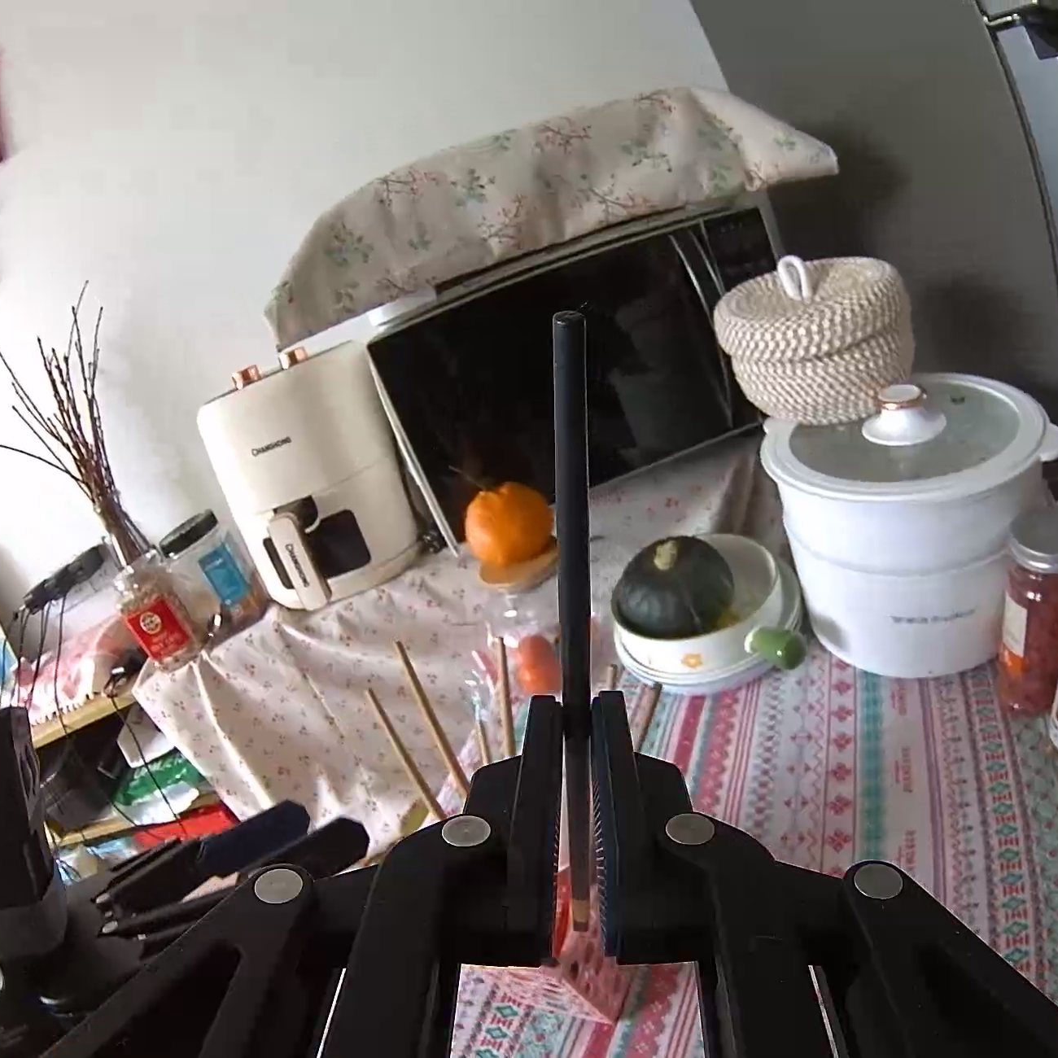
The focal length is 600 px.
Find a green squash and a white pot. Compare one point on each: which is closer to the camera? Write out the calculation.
Green squash: pixel (675, 589), depth ≈ 49.3 cm
White pot: pixel (901, 504), depth ≈ 34.3 cm
Compare the depths: 34.3 < 49.3
Answer: white pot
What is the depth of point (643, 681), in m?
0.52
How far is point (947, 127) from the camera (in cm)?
41.8
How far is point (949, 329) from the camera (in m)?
0.59
